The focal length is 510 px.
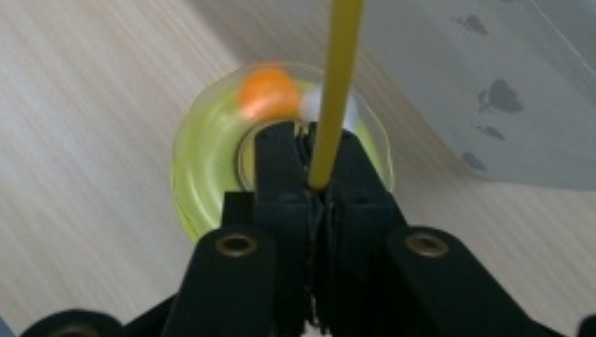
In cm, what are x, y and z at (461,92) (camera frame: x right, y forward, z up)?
(8.9, 28.3, 4.2)

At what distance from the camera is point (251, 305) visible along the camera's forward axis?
0.063 metres

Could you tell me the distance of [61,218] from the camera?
34.4 cm

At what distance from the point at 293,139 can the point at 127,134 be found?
255 millimetres

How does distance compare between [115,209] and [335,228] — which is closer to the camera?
[335,228]

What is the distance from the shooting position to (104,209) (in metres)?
0.346

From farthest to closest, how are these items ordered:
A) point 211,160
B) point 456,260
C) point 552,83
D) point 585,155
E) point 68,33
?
point 68,33 → point 585,155 → point 552,83 → point 211,160 → point 456,260

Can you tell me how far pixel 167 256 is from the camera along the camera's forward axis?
351mm

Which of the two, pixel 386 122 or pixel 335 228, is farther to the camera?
pixel 386 122

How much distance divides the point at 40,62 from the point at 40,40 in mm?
15

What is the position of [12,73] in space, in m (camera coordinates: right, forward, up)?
(-0.201, 0.339, 0.067)

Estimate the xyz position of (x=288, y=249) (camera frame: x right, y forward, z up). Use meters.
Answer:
(-0.002, 0.086, -0.013)

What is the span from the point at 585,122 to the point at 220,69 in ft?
0.737

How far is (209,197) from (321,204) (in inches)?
3.17

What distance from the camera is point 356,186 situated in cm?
8.9

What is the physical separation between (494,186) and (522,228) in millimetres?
35

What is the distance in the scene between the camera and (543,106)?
0.758 feet

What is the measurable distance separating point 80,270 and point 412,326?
0.330 metres

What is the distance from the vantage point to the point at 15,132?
34.0 centimetres

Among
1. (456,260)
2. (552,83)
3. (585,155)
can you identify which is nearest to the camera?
(456,260)

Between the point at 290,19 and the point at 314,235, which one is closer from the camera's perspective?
the point at 314,235

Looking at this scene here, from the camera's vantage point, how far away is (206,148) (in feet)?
0.538

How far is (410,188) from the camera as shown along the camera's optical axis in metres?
0.365
